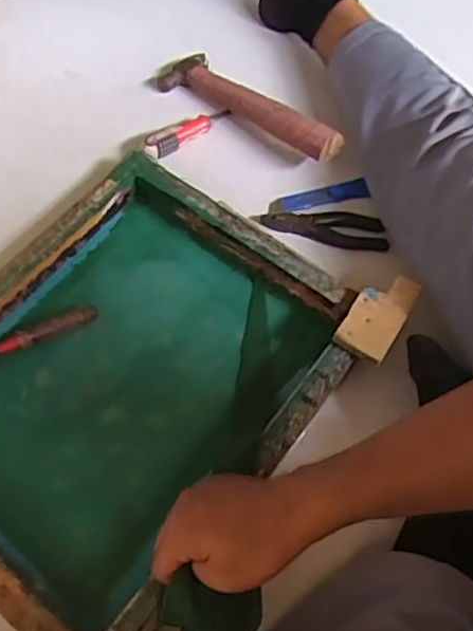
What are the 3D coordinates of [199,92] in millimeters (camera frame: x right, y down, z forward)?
(-48, -286, 791)

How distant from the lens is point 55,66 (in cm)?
86.0

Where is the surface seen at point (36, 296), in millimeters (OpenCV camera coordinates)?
(-217, -21, 656)

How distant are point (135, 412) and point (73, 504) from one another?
0.10 meters

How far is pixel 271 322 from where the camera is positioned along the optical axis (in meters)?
0.68

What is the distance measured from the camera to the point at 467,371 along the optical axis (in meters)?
0.59

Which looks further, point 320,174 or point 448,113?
point 320,174

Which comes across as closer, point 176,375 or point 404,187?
point 176,375

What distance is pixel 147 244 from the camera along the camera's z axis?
69.3cm

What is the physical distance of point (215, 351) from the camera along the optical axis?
0.65 m

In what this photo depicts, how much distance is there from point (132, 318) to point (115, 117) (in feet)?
1.13

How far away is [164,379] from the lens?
62.3cm

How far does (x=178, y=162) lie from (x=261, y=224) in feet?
0.44

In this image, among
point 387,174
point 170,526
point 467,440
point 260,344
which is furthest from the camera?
point 387,174

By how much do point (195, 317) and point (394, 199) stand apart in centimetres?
26.7

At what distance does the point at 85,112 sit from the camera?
0.85m

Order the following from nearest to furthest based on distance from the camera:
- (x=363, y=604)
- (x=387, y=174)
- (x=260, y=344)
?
(x=363, y=604) < (x=260, y=344) < (x=387, y=174)

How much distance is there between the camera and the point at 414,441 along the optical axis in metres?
0.41

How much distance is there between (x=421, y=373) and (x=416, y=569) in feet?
0.57

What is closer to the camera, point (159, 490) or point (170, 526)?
point (170, 526)

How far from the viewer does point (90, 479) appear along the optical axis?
1.895 ft

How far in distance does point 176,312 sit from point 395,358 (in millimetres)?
228

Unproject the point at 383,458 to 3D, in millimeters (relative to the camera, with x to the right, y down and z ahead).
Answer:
(95, 93, 415)
